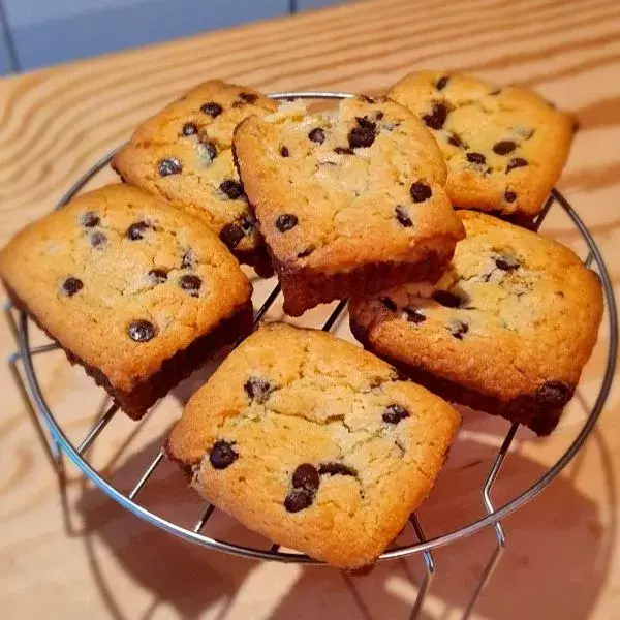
Give me the width of the chocolate chip cookie bar at (314, 443), please. (Unit: millimeters) Reply in plain English. -> The width across the chocolate chip cookie bar at (314, 443) works out to 60 mm.
I'd like the real length of the chocolate chip at (554, 394), please. (Unit: millimeters) Reply in plain English. -> From one end to the other, the chocolate chip at (554, 394) is roughly 11 mm.
Tell me the width of the chocolate chip at (554, 394) in the real world. (Unit: millimeters) Reply in plain English. -> The chocolate chip at (554, 394) is approximately 7 mm in width.
How far does the camera sit from the metal rack rim, in millimeters? Reply in plain English. -> The distance between the lens and the metal rack rim is 329 mm.
Estimate the camera's range to the chocolate chip cookie bar at (314, 443). (Unit: millimeters) Reply in plain English. -> The z-distance from the camera to the chocolate chip cookie bar at (314, 443) is 340 mm.
